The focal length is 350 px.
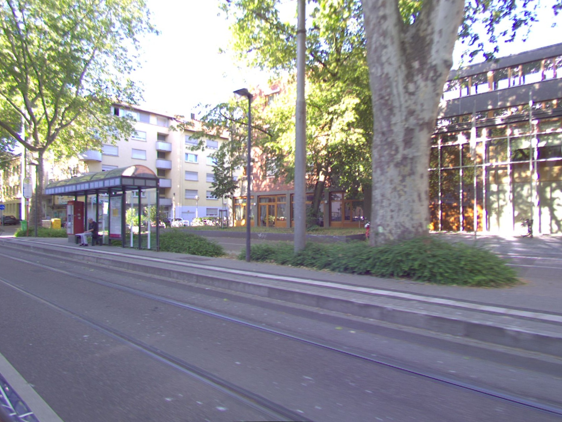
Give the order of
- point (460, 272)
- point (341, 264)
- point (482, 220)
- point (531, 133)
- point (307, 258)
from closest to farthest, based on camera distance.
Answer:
point (460, 272) → point (341, 264) → point (307, 258) → point (531, 133) → point (482, 220)

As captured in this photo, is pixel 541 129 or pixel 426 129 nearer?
pixel 426 129

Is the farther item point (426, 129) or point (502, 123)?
point (502, 123)

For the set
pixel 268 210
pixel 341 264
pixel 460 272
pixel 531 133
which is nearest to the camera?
pixel 460 272

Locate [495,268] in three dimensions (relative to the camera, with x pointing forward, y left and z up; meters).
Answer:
(6.46, -3.91, -1.02)

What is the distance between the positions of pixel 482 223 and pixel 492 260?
19.3 metres

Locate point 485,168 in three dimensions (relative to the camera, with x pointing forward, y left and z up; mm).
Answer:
(23190, -13371, 2667)

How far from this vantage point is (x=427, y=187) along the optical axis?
7.02 meters

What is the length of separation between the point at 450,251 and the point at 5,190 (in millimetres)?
91420

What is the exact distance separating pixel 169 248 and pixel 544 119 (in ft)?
74.1

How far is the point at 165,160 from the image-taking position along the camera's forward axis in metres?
54.5

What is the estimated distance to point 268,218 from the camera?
32612mm

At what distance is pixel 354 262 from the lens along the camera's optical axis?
720 centimetres

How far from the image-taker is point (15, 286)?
776 cm

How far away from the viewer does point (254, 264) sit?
9.16 m

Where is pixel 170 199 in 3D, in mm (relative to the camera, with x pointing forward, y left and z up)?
(53503, 16948, 1708)

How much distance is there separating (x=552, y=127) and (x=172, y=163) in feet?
151

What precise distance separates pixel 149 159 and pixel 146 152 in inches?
42.0

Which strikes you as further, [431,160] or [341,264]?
[341,264]

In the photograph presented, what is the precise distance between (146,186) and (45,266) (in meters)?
4.07

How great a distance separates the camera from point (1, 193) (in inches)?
2910

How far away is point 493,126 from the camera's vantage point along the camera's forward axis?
75.1 feet

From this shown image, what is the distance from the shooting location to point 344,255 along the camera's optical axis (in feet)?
25.6
